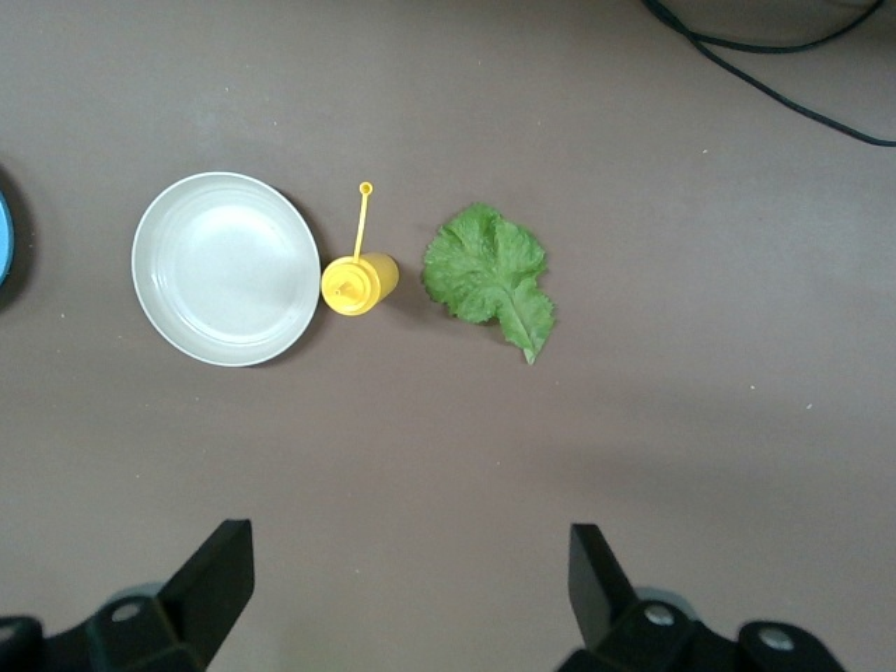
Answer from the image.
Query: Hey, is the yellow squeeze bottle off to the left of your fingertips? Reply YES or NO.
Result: YES
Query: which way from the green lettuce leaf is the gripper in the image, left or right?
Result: left
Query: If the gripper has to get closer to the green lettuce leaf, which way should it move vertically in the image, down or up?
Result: up
